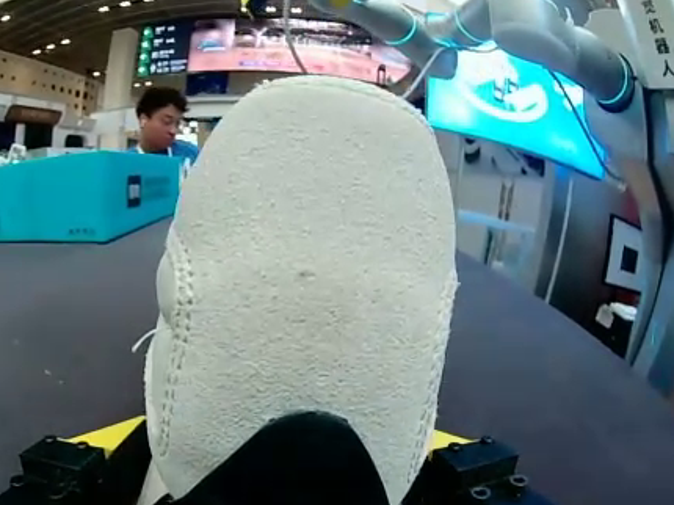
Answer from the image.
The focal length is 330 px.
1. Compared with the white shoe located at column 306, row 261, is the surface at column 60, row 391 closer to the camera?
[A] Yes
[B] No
[B] No
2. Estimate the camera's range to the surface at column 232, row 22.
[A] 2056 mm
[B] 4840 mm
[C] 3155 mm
[B] 4840 mm
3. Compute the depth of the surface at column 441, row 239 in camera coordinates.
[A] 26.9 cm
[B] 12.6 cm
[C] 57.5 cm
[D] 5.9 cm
[D] 5.9 cm
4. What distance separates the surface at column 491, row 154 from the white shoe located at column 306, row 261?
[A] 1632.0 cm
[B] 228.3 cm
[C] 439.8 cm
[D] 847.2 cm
[C] 439.8 cm
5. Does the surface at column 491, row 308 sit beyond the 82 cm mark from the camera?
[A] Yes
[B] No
[B] No
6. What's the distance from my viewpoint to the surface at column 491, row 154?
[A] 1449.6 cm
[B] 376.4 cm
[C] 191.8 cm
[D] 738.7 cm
[B] 376.4 cm
